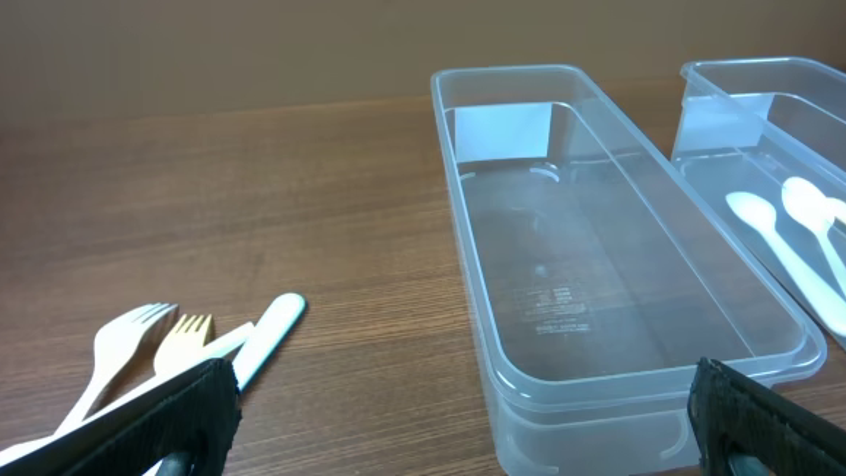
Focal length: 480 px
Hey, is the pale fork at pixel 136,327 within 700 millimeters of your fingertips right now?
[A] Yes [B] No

A

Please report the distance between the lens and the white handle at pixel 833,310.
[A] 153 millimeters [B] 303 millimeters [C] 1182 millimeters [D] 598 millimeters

B

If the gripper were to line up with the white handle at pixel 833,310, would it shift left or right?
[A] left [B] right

B

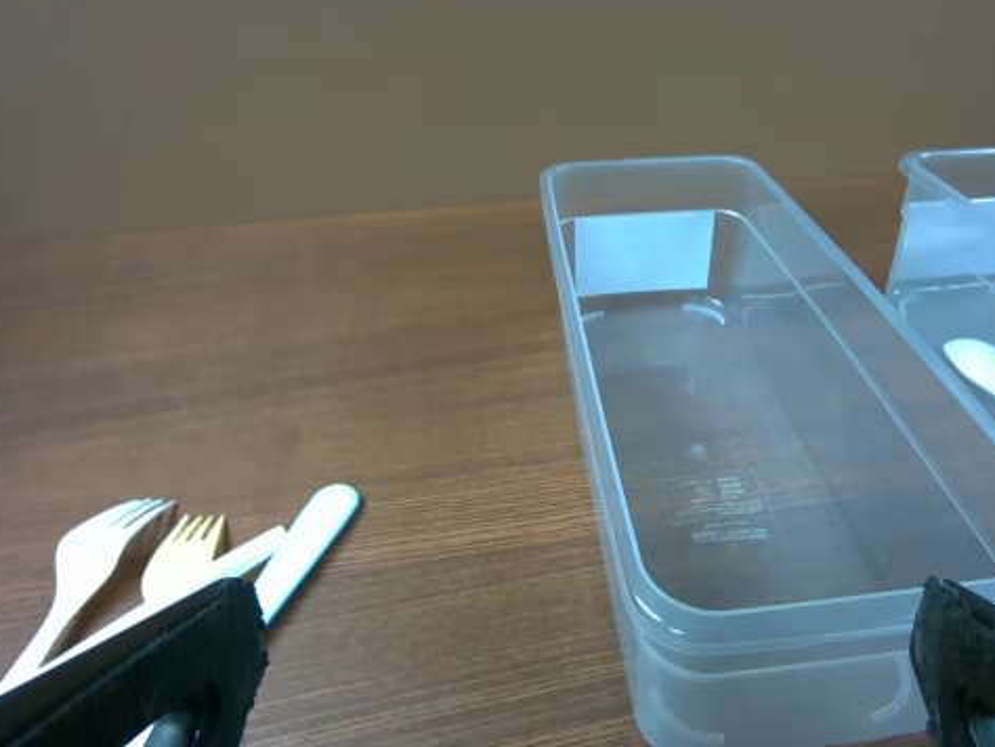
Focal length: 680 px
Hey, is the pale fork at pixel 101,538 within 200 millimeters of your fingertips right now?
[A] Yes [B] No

B

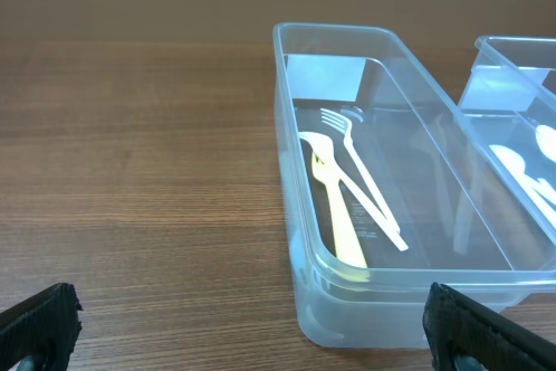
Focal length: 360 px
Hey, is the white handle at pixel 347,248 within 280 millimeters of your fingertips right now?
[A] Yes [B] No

A

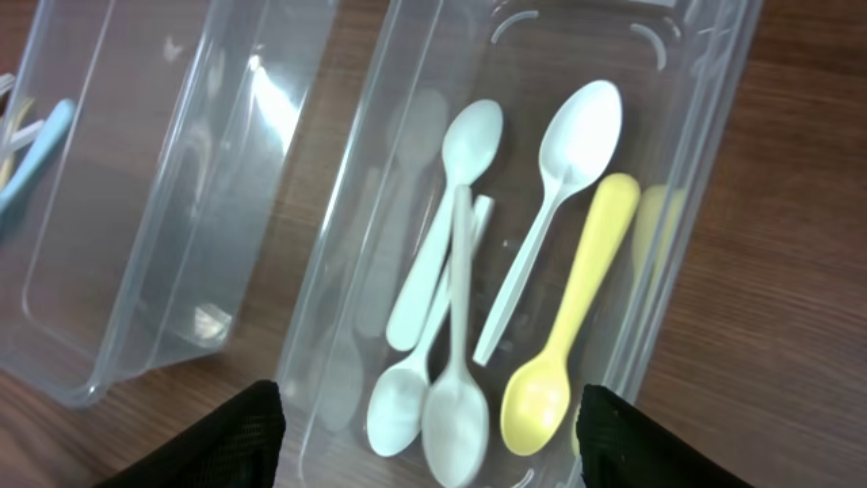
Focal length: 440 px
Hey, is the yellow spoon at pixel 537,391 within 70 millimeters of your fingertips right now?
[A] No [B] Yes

A

